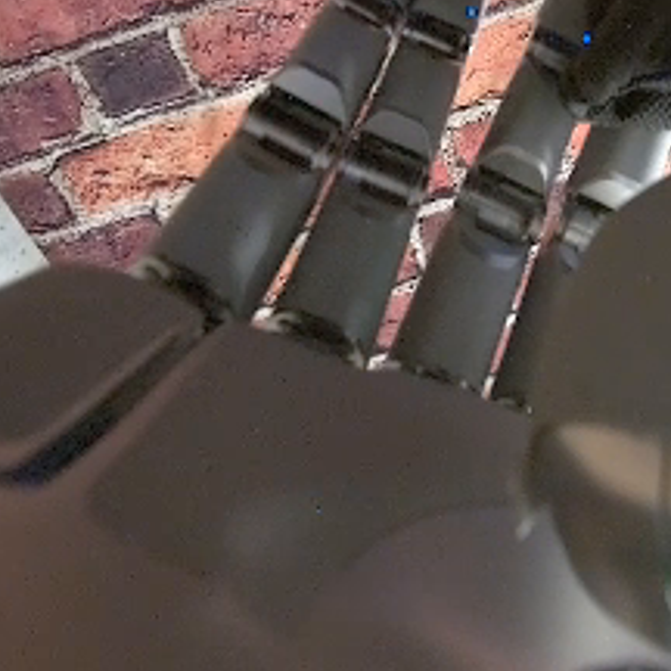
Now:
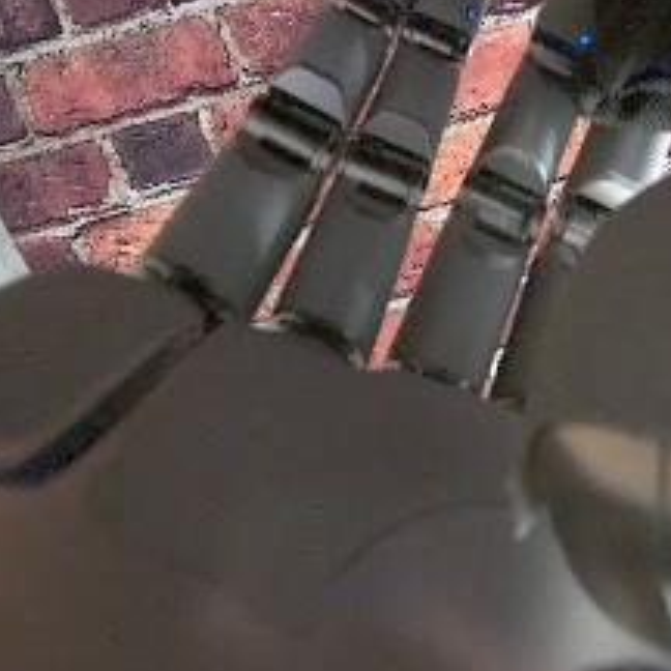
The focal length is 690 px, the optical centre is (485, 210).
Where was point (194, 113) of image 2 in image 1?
[163, 32]
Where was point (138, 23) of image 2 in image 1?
out of view
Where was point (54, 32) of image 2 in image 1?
out of view
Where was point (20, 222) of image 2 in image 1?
out of view
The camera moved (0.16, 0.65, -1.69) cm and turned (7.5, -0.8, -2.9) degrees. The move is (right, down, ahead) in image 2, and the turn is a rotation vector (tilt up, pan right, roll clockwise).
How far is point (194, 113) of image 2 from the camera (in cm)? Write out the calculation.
In image 1: (163, 32)
Lens distortion: small, but non-square pixels can throw off triangulation
Depth by eye ≈ 60.9 cm
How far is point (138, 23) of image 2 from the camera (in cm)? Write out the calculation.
In image 1: out of view, so can't triangulate
Depth by eye ≈ 58.3 cm
